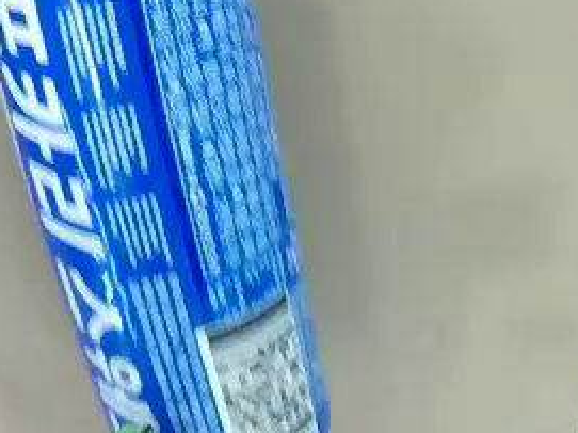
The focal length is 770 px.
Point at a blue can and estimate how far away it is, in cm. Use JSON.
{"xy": [150, 158], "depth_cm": 13.2}
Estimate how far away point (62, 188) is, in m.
0.135
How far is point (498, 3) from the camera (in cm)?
19.1
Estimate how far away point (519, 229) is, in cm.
21.7
